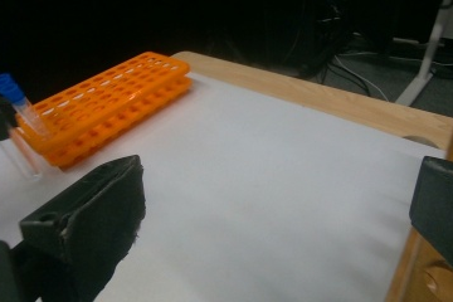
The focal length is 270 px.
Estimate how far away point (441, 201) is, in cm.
7.5
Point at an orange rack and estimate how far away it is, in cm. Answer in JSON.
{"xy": [87, 115], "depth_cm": 36.4}
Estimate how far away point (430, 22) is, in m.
1.68
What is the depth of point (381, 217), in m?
0.25
